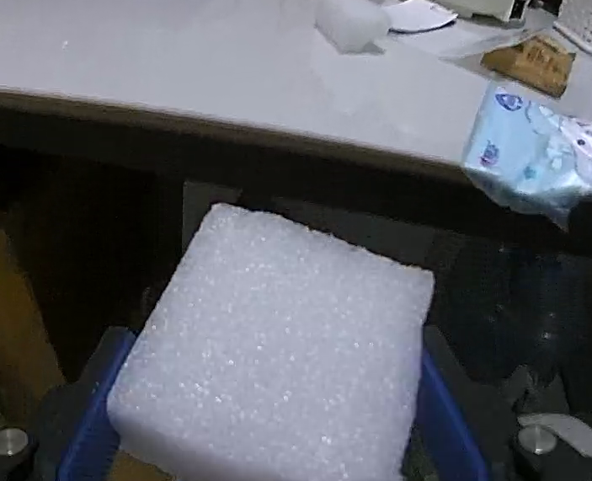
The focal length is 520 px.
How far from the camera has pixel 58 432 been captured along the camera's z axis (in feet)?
0.25

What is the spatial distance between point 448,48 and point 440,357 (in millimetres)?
315

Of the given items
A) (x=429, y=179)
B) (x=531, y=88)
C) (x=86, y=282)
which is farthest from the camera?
(x=86, y=282)

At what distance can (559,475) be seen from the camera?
6.7 centimetres

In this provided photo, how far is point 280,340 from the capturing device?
0.332ft

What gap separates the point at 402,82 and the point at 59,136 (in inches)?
7.71

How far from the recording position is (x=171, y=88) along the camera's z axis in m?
0.24

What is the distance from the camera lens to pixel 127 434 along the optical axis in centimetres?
8.7

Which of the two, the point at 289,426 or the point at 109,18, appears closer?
the point at 289,426

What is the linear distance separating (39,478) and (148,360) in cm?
3.1

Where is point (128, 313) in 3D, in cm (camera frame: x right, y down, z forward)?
(-29.7, 13.4, 88.4)

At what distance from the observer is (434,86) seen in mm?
298

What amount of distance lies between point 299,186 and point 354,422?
0.540 ft

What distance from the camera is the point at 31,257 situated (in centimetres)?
52.5

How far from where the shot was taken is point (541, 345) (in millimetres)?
707

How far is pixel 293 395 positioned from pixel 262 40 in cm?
26.8

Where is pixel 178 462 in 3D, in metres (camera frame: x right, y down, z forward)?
(-0.021, 0.040, 0.086)

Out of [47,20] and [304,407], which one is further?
[47,20]

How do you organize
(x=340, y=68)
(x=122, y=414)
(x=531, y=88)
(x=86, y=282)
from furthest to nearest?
(x=86, y=282), (x=531, y=88), (x=340, y=68), (x=122, y=414)

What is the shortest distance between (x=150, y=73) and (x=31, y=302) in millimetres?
411

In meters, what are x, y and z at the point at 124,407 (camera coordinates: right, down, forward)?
(-0.030, 0.030, 0.085)

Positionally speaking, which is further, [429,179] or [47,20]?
[47,20]

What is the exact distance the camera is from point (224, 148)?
23.4cm
